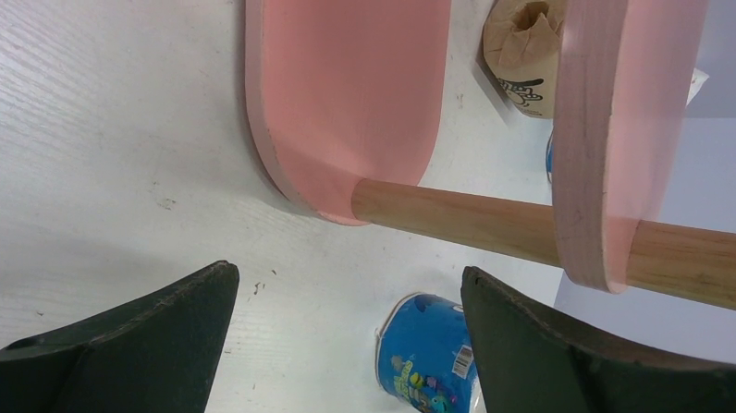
From the end effector fingertips to the brown paper towel roll it is 0.373 m.
Ignoring sideways offset, the wooden post near (691, 263) is ahead of the fingertips along the gripper's pointing direction by 0.006 m.
